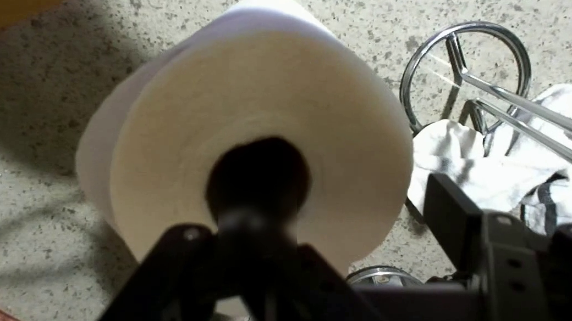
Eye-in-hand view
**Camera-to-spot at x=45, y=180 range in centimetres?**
46.2 cm

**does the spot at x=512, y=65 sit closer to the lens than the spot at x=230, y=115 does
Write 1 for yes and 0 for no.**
0

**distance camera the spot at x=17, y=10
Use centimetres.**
38.7 cm

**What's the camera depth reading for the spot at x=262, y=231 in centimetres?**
11.8 cm

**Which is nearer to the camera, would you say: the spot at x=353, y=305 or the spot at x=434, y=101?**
the spot at x=353, y=305

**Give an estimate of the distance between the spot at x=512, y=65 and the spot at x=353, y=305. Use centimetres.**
43.3 cm

